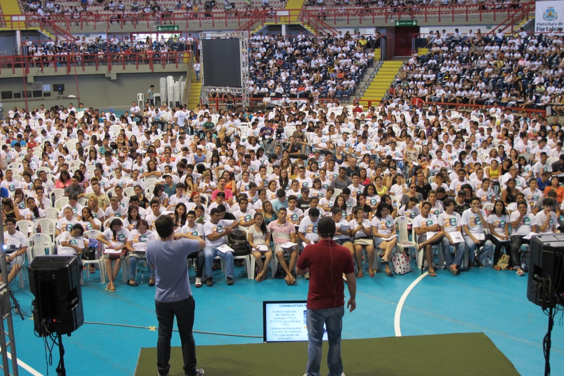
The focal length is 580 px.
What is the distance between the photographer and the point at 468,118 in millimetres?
19672

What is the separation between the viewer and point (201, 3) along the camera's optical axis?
4094 cm

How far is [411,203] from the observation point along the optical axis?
1112 centimetres

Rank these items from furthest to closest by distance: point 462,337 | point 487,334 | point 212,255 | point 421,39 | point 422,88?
point 421,39, point 422,88, point 212,255, point 487,334, point 462,337

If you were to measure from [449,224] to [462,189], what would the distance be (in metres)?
1.25

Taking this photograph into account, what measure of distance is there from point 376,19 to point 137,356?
31.7 m

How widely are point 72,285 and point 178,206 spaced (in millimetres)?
5093

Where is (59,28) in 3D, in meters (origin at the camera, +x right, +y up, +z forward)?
(-13.72, 9.83, 36.00)

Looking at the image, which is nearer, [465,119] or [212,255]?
[212,255]

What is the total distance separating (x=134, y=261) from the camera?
9.68 metres

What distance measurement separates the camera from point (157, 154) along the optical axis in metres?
15.8

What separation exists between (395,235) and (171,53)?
82.6 ft

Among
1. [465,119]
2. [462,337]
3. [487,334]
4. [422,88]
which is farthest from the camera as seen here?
[422,88]

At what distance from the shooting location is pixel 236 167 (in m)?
13.9

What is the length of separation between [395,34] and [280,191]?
1129 inches

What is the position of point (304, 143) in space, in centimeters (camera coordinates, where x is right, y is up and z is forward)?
(67, 134, 1758)

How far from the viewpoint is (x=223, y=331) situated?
8.07 meters

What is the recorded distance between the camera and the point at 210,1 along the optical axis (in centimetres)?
3994

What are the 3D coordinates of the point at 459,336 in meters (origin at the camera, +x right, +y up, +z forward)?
(2.01, -1.68, 6.62)

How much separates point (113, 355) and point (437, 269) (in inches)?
228

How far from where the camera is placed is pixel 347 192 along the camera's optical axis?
38.2 feet

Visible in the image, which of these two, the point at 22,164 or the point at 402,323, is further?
the point at 22,164

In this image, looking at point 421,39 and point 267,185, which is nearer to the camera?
point 267,185
